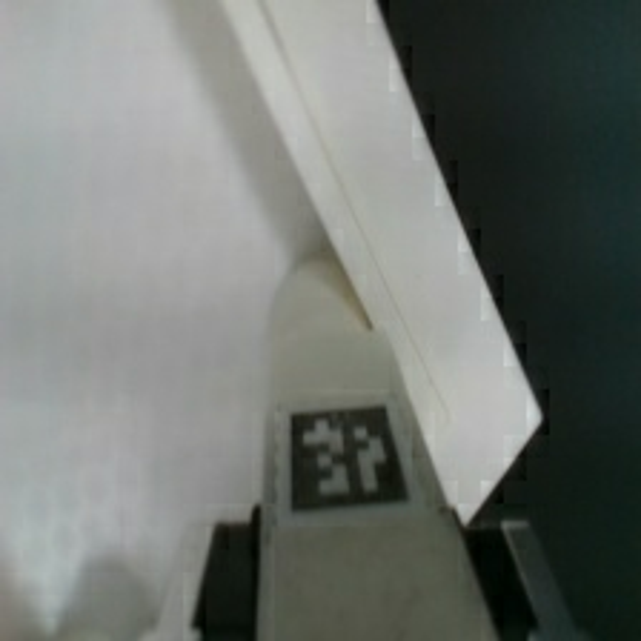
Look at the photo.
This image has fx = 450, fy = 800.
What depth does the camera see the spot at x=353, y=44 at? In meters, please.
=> 0.108 meters or so.
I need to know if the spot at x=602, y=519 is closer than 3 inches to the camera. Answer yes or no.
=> No
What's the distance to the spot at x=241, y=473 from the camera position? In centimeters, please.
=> I'd say 15.8 centimeters.
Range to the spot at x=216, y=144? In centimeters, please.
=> It's 13.5 centimeters away.
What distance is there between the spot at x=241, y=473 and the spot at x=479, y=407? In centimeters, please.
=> Around 8.0 centimeters, point to point.
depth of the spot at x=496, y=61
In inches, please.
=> The depth is 5.5 inches.
